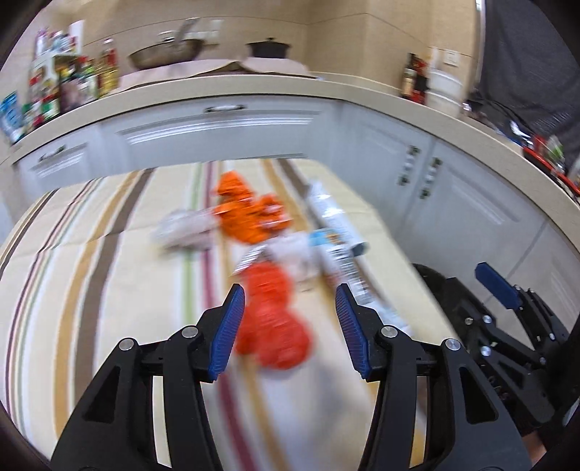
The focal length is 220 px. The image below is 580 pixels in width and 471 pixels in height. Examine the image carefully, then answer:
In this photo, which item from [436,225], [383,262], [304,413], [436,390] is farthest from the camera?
[436,225]

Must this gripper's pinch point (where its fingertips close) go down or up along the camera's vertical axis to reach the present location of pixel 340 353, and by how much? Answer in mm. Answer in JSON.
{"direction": "down", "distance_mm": 60}

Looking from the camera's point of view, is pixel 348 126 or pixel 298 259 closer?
pixel 298 259

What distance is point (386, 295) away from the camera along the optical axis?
205mm

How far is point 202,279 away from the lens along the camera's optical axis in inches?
7.94

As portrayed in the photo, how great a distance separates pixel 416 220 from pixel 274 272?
0.518 metres

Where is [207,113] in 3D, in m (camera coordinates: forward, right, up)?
(0.543, -0.238, 0.346)

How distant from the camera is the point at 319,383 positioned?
0.451 ft

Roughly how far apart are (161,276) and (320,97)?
0.709 meters

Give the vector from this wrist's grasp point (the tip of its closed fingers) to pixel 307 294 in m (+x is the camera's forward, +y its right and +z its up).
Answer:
(0.071, 0.016, -0.021)

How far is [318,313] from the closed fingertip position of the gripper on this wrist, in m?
0.070

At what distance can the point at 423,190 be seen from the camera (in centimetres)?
48.2

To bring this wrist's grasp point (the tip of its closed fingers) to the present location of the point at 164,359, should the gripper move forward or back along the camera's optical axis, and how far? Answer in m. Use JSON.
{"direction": "back", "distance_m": 0.073}

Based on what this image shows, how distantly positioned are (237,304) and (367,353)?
0.066 meters

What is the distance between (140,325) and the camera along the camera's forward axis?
152 mm

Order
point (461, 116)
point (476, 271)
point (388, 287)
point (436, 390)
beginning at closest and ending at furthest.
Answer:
point (436, 390) < point (476, 271) < point (388, 287) < point (461, 116)

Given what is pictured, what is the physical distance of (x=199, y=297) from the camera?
0.607ft

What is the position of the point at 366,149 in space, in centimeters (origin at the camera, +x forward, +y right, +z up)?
(65.7, 24.2, 27.2)

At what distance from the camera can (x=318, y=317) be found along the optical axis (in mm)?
183

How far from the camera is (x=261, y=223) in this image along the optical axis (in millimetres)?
237

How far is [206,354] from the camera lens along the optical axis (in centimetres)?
6.7

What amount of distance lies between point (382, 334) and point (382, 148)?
0.643 metres

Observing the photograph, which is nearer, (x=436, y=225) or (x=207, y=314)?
(x=207, y=314)

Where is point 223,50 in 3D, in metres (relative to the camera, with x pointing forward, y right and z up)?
(0.790, -0.333, 0.906)

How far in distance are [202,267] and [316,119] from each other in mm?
674

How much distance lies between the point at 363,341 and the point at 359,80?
0.930 meters

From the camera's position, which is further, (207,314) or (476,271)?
(476,271)
